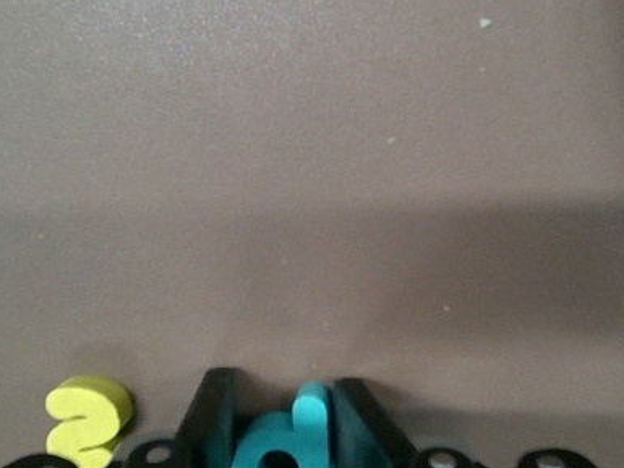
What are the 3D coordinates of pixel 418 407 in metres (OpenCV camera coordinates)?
(0.026, 0.041, 0.153)

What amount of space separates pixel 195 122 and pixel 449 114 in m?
0.060

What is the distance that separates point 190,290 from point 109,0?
0.073m

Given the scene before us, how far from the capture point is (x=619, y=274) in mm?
137

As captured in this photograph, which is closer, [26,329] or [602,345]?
[602,345]

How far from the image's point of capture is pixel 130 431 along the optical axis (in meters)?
0.169

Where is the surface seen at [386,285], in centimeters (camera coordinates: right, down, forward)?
(1.8, 1.2, 14.9)

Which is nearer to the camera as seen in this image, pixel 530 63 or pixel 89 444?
pixel 530 63

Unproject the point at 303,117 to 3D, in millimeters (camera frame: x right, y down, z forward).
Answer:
(-2, -27, 145)

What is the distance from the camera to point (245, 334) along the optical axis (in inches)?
6.22

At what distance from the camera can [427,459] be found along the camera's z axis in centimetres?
11.8

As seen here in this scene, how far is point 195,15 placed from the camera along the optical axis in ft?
0.476

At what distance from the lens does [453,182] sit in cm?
14.1

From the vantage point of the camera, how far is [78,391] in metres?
0.161

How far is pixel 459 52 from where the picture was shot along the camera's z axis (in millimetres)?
135

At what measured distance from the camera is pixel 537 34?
0.131 metres

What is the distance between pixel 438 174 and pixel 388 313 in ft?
0.115

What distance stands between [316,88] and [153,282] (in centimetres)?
6.4

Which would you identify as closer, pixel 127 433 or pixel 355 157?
pixel 355 157

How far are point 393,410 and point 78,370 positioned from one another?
3.23 inches

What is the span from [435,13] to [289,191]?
2.07 inches
